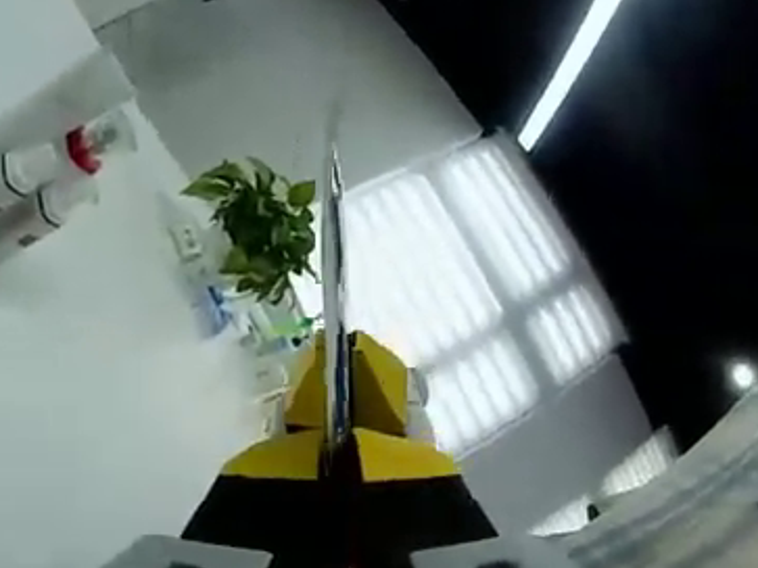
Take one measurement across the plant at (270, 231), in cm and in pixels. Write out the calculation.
Real span ≈ 31.3 cm
Edges: (239, 166), (290, 273)
Span in pixels = √((290 - 239)² + (273 - 166)²) = 119 px
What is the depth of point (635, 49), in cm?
173.1
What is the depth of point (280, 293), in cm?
110.5
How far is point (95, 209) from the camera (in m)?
0.582
